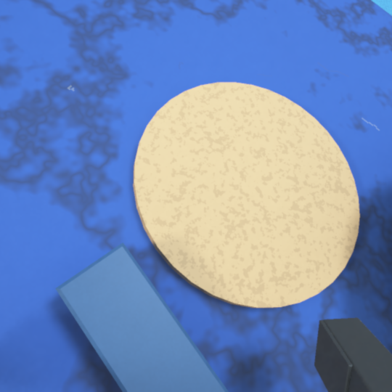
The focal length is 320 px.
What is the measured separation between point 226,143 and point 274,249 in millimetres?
47

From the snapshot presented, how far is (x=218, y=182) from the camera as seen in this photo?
12.7cm

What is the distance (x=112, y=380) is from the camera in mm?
97

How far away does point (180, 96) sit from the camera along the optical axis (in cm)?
13.6

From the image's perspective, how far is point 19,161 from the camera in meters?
0.111

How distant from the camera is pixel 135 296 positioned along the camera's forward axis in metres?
0.092

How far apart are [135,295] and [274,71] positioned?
128 millimetres

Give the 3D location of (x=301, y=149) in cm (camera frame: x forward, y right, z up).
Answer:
(14.4, 4.6, 2.1)

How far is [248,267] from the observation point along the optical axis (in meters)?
0.118

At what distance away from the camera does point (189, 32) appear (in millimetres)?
156

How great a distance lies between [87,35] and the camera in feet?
0.454

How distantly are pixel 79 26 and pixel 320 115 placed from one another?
0.119 m

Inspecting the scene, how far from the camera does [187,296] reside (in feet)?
0.367

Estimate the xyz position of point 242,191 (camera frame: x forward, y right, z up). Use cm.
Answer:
(12.8, 1.8, 0.2)

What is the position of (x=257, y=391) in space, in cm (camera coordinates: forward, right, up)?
(10.8, 2.1, -6.5)

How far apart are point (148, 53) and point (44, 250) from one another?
0.096 metres
